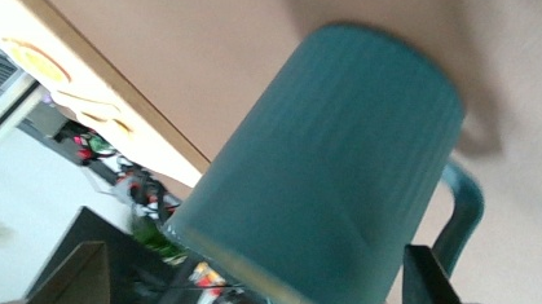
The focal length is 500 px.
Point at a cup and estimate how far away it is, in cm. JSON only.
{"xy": [329, 183], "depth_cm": 15.7}
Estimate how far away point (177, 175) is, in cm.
59.5
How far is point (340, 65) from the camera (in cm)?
17.9
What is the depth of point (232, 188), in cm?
16.2
